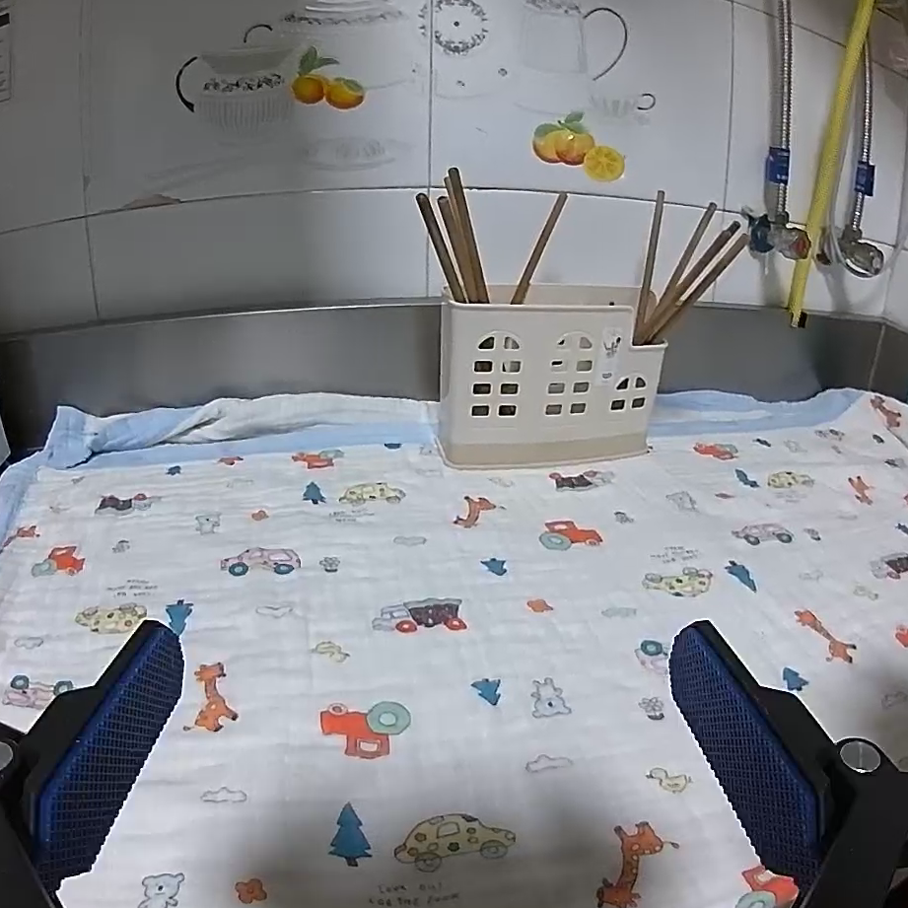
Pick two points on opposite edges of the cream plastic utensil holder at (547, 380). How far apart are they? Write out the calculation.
Real size ≈ 15.6 cm
Edge pixels: (553, 285), (553, 464)
Apparent size = 464 - 285 = 179 px
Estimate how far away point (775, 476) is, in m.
0.50
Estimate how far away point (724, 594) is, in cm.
36.2
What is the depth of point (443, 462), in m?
0.52
